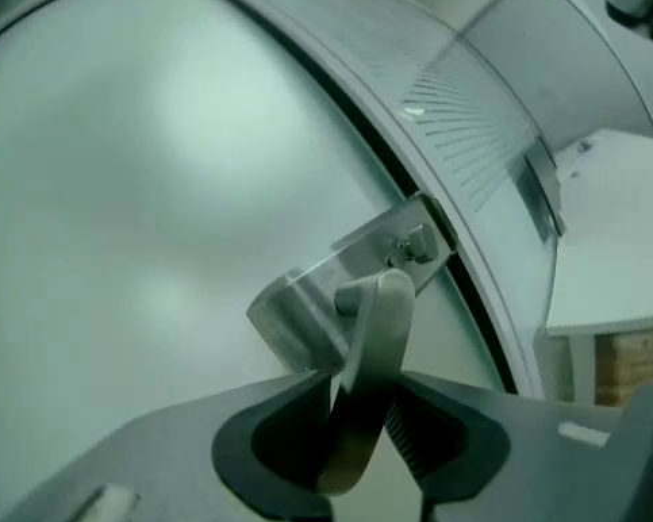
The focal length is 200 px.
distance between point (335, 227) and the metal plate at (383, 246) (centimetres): 4
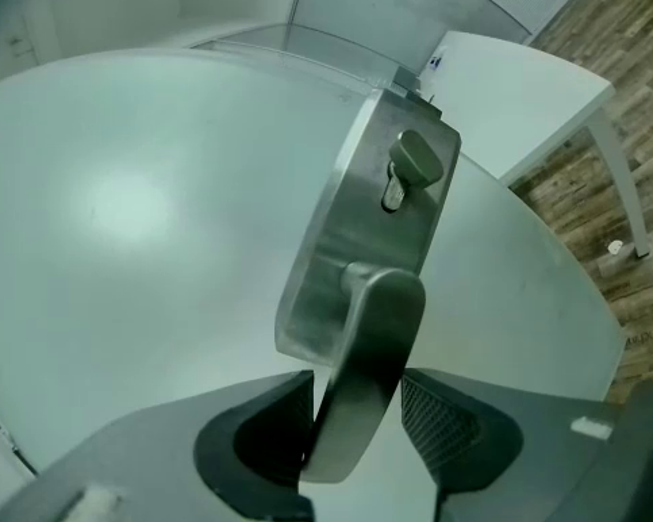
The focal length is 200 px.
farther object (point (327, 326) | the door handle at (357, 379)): point (327, 326)
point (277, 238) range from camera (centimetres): 48
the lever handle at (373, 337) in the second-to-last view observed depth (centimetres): 9
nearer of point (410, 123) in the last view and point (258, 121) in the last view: point (410, 123) in the last view
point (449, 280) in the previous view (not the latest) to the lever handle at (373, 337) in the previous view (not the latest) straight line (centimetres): 16
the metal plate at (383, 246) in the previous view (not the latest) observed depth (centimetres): 14
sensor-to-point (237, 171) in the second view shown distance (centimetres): 53
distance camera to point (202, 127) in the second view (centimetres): 57
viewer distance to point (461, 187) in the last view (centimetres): 45
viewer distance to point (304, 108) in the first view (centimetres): 18
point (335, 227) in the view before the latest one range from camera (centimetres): 16
